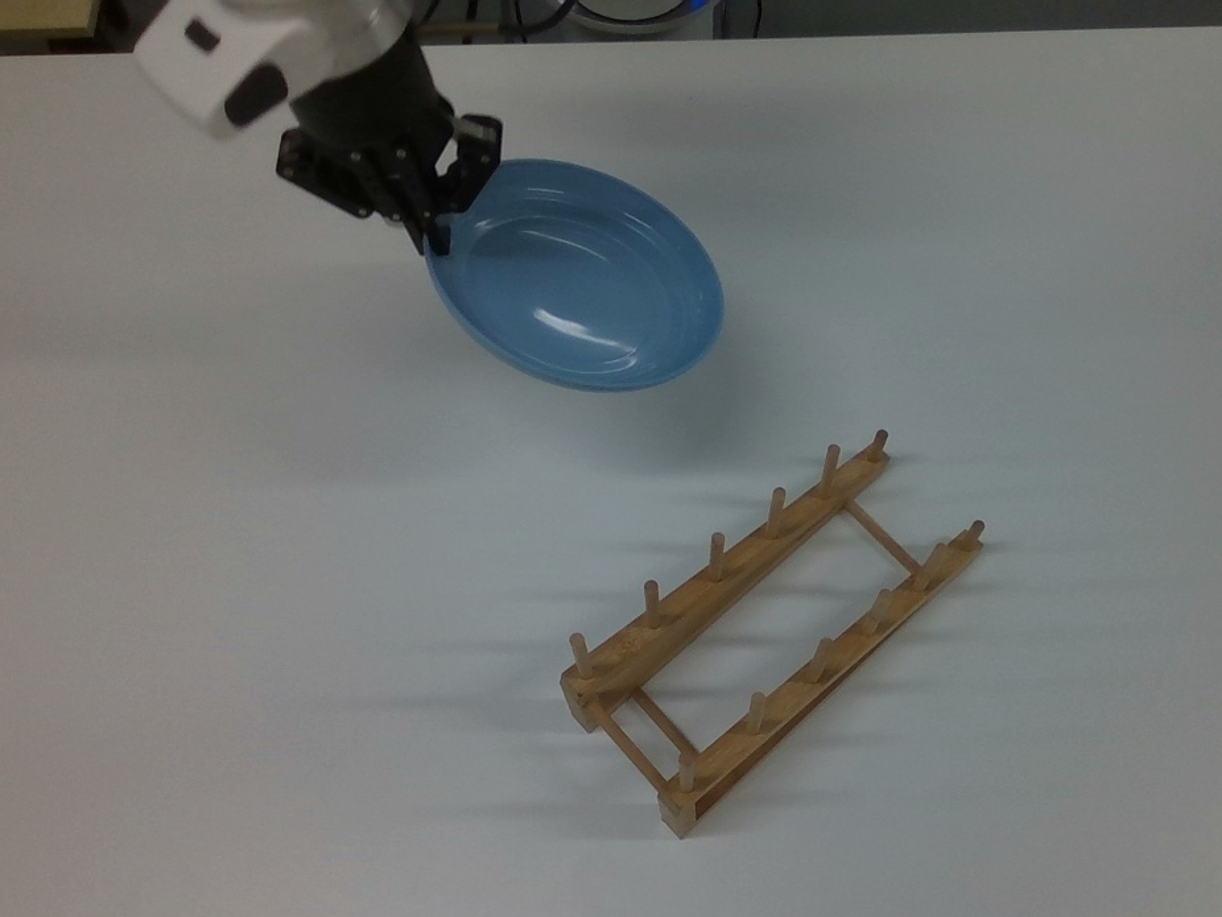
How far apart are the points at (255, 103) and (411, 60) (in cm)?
8.7
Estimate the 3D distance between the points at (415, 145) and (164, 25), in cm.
14.0
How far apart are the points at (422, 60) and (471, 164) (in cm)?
6.6
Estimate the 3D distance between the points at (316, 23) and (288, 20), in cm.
1.2
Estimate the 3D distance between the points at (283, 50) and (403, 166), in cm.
12.4
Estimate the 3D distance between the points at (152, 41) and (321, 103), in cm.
7.7
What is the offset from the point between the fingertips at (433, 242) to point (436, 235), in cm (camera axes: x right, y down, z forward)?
0.7, 0.0, -2.3
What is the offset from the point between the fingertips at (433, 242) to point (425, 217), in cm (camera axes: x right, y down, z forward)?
0.6, -0.7, -4.2
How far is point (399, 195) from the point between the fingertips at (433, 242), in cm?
4.8
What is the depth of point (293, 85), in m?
0.549
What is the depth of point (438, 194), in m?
0.695
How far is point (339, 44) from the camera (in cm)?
54.5
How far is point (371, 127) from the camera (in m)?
0.601
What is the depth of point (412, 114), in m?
0.613
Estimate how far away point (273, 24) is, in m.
0.526
